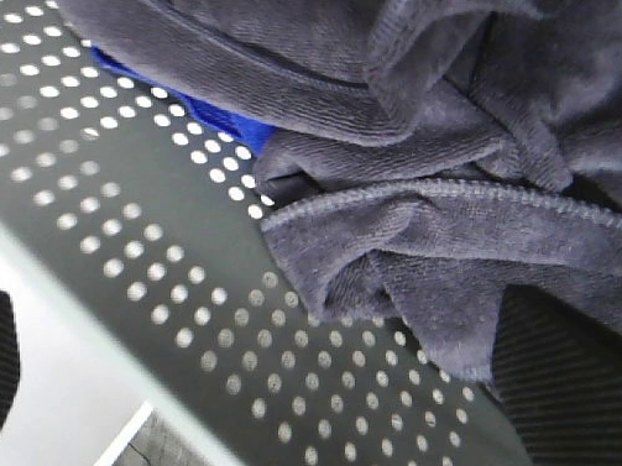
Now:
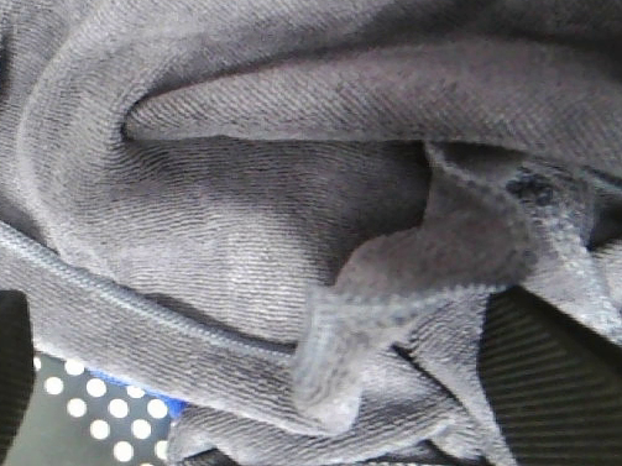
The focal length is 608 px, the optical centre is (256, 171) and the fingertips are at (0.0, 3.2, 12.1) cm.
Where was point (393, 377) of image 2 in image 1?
[453, 110]
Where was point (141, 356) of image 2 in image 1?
[240, 87]
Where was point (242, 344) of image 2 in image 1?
[325, 83]
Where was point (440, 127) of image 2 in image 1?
out of view
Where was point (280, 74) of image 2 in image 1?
out of view
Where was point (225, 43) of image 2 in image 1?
out of view
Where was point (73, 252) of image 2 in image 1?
out of view
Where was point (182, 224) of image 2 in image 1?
out of view
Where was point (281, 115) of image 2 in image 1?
out of view
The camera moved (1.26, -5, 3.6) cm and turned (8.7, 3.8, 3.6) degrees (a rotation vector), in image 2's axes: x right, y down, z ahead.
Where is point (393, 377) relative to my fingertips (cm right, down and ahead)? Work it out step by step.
In image 1: (453, 110)
Lens distortion: small
Without the rotation = (453, 110) rotated by (-8.7, -3.8, -3.6) degrees = (407, 192)
Shift in y = 192 - 377 = -185 px
Pixels from centre = 192 - 171 = 21 px
Depth = (focal length * move down - pixels from centre * move ahead) / shift = (608 * (-5) - 21 * 3.6) / (-185) = (-3040 - 75.6) / (-185) = -3115.6 / (-185) = 16.8 cm
Right of the camera = (x - centre x) * depth / focal length = (393 - 256) * 16.8 / 608 = 3.8 cm
Down from the camera = (y - centre y) * depth / focal length = (377 - 171) * 16.8 / 608 = 5.7 cm
From the fingertips = (right, down, depth) - fingertips = (3.8, 5.7, 16.8) - (0.0, 3.2, 12.1) = (3.8, 2.5, 4.7) cm
If I closed now, would that point be between the fingertips? no
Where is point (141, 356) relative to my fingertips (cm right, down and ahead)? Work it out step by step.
In image 1: (240, 87)
Lens distortion: small
Without the rotation = (240, 87) rotated by (-8.7, -3.8, -3.6) degrees = (197, 182)
Shift in y = 182 - 356 = -174 px
Pixels from centre = 182 - 171 = 11 px
Depth = (focal length * move down - pixels from centre * move ahead) / shift = (608 * (-5) - 11 * 3.6) / (-174) = (-3040 - 39.6) / (-174) = -3079.6 / (-174) = 17.7 cm
Right of the camera = (x - centre x) * depth / focal length = (141 - 256) * 17.7 / 608 = -3.3 cm
Down from the camera = (y - centre y) * depth / focal length = (356 - 171) * 17.7 / 608 = 5.4 cm
From the fingertips = (right, down, depth) - fingertips = (-3.3, 5.4, 17.7) - (0.0, 3.2, 12.1) = (-3.3, 2.2, 5.6) cm
If I closed now, would that point be between the fingertips? no
